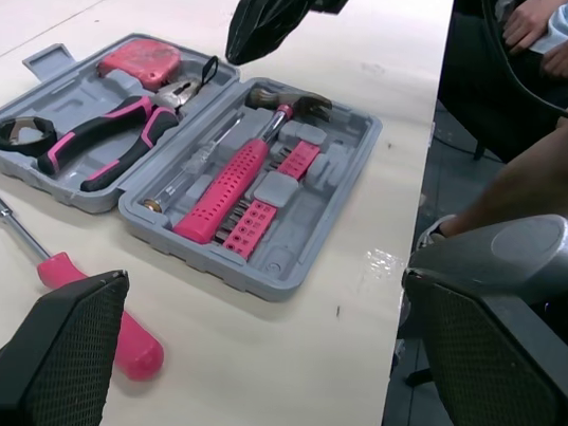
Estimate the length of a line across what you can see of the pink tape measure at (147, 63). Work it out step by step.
Physical span: about 6.1 cm
Opposite edges: (110, 52), (176, 72)
Apparent span = sqrt((176 - 110)^2 + (72 - 52)^2) = 69 px
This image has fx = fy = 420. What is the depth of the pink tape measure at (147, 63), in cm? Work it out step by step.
Depth = focal length * physical span / apparent span = 420 * 6.1 / 69 = 37.1 cm
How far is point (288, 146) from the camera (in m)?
0.310
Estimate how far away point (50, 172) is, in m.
0.265
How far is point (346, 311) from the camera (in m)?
0.230
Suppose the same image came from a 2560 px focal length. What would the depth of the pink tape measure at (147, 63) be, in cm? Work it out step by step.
Depth = focal length * physical span / apparent span = 2560 * 6.1 / 69 = 226.3 cm
